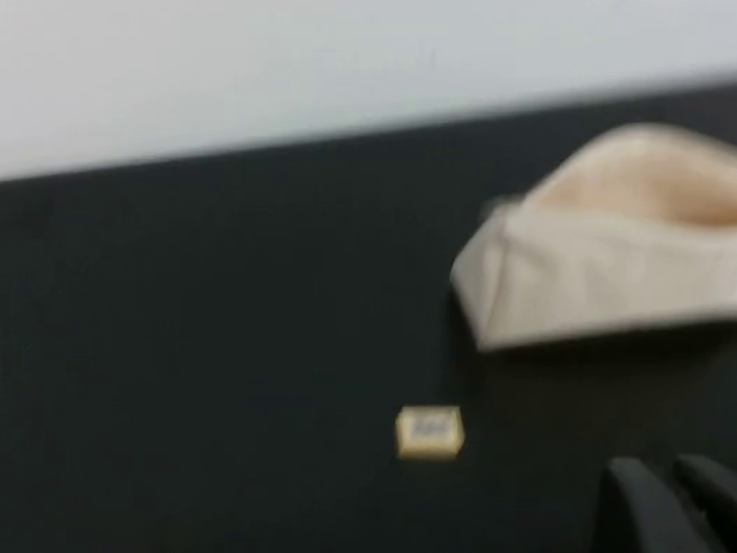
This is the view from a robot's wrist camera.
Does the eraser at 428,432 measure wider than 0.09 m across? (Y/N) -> N
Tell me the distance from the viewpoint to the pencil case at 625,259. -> 45 cm
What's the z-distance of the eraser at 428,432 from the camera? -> 46 cm
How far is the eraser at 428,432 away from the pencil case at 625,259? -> 14 cm
